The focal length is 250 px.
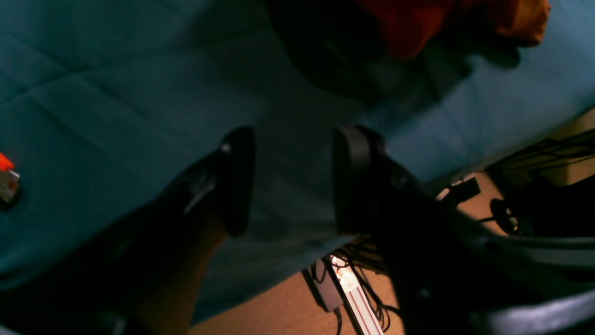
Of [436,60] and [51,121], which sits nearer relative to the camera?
[51,121]

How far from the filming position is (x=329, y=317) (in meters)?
0.876

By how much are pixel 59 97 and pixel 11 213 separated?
0.086 metres

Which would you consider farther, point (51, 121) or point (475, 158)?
point (475, 158)

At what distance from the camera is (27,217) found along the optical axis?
0.166 meters

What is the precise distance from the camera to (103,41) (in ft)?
0.649

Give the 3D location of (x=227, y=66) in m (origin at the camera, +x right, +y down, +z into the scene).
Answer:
(-0.062, -0.086, 0.208)

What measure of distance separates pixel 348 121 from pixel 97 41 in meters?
0.211

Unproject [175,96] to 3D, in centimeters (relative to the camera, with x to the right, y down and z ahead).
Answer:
(-10.0, -5.8, 19.7)

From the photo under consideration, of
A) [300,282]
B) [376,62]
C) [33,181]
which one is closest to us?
[33,181]

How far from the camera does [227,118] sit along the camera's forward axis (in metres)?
0.199

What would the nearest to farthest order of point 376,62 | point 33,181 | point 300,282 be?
point 33,181
point 376,62
point 300,282

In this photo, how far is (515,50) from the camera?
0.254 m

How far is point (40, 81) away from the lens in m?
0.185

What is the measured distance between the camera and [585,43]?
0.884 feet

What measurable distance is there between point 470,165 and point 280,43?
20.2cm

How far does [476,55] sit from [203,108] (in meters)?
0.260

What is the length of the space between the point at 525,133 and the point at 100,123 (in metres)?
0.370

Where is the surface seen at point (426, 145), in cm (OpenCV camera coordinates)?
(10.7, -2.1, 21.8)

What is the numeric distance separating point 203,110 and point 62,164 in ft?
0.344

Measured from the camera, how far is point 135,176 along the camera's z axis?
0.181 meters

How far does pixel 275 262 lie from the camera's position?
0.632 feet

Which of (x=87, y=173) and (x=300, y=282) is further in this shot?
(x=300, y=282)
